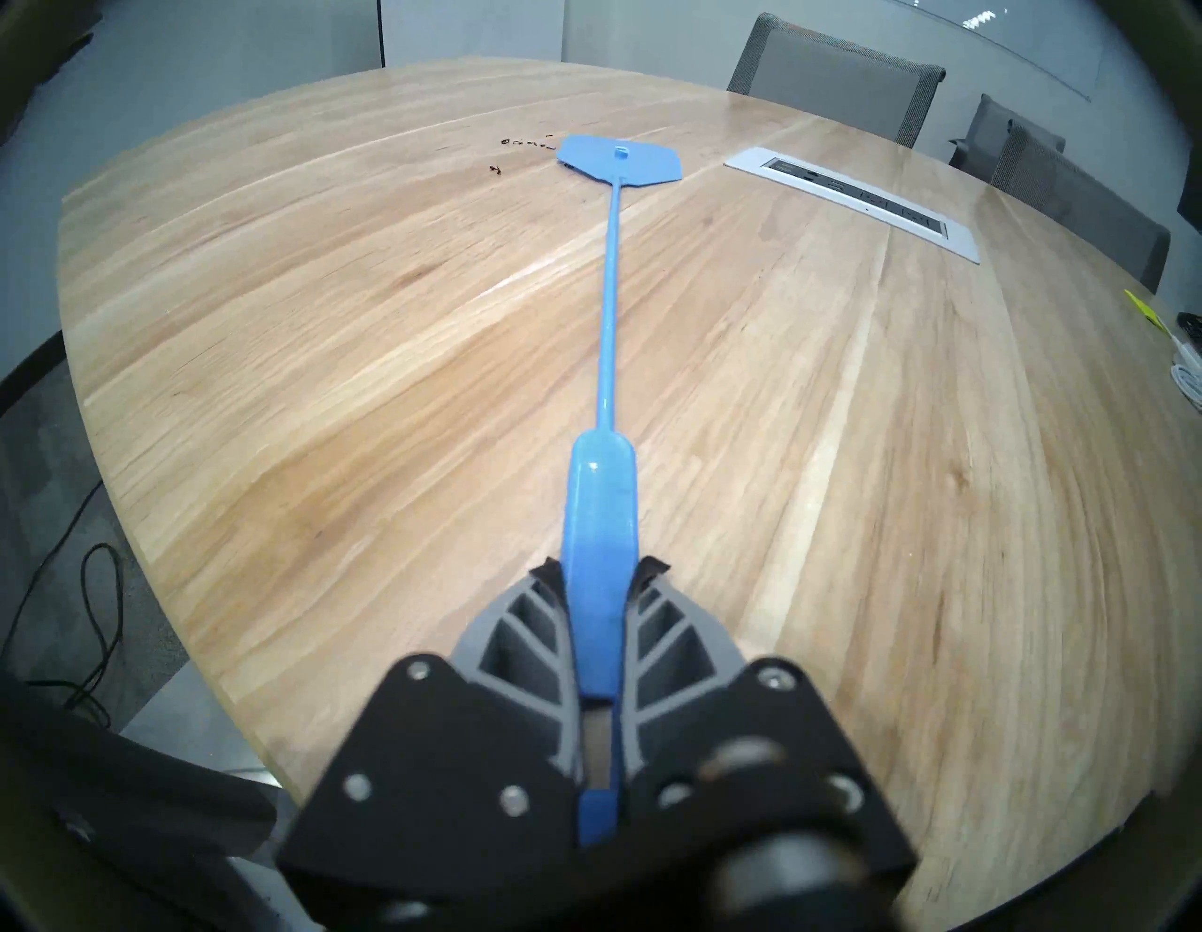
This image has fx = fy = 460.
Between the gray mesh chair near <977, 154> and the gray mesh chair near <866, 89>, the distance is 1458 mm.
